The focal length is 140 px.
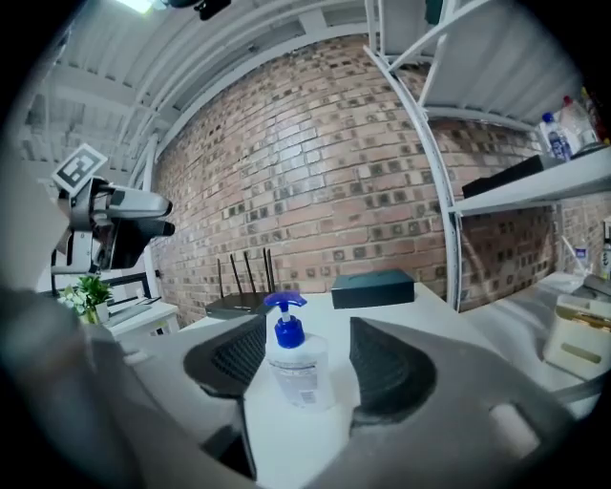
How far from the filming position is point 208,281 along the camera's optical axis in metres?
0.82

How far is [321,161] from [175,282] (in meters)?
1.49

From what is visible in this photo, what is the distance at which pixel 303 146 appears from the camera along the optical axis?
22.24 inches

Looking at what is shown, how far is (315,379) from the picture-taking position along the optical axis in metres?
0.12

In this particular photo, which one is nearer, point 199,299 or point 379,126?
point 379,126

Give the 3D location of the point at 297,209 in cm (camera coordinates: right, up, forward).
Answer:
(-3.2, 15.0, 59.2)

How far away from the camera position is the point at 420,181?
16.74 inches

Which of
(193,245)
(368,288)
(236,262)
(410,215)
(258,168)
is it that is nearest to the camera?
(368,288)

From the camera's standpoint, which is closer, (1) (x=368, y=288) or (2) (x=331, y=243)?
(1) (x=368, y=288)

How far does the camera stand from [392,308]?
0.34 meters

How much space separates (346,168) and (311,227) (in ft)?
0.90

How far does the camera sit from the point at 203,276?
0.84 m

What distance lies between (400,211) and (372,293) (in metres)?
0.32

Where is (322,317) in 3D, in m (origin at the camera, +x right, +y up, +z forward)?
(0.049, -0.205, 0.383)

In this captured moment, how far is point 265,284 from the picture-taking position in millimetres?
668

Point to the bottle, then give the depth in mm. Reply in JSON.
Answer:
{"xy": [290, 363], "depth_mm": 115}

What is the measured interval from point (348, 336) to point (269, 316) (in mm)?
267

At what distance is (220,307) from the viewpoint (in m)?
0.45
